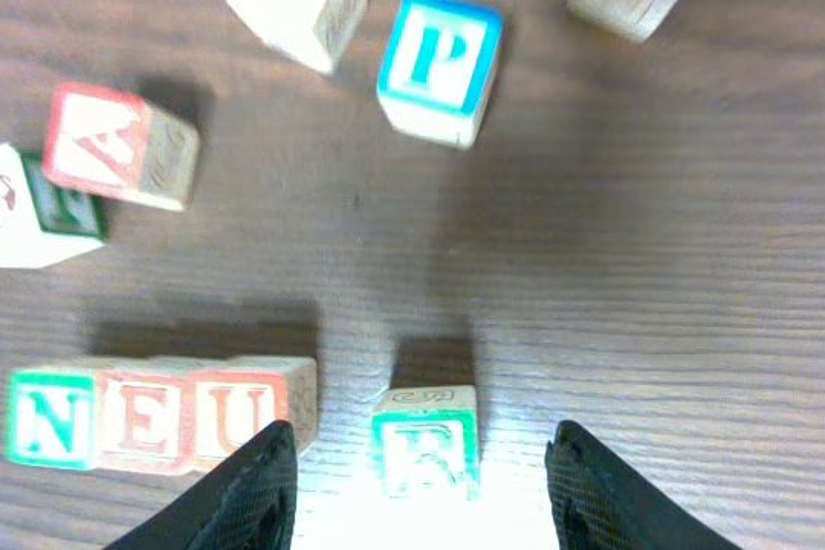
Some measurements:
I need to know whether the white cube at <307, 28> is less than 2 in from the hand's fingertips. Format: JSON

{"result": false}

